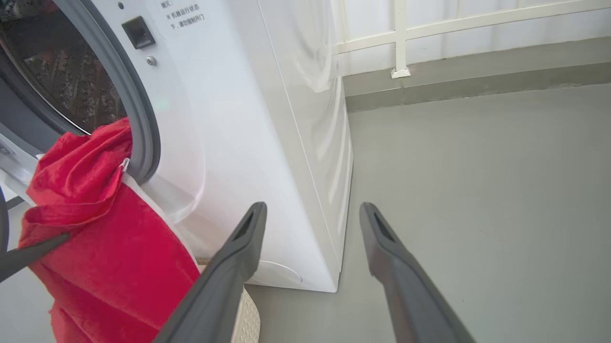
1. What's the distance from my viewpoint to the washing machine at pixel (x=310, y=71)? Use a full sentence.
From the lens, the washing machine at pixel (x=310, y=71) is about 341 millimetres away.
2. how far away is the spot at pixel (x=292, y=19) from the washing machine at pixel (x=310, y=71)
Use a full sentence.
distance from the washing machine at pixel (x=310, y=71) to the spot at pixel (x=292, y=19) is roughly 75 millimetres
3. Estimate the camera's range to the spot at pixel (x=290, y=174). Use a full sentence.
The photo places the spot at pixel (x=290, y=174) at a depth of 263 millimetres.
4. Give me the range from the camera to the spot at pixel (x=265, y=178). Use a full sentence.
Looking through the camera, the spot at pixel (x=265, y=178) is about 269 millimetres away.
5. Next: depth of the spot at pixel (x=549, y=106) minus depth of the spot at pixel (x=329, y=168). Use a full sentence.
The distance from the camera to the spot at pixel (x=549, y=106) exceeds that to the spot at pixel (x=329, y=168) by 264 millimetres.
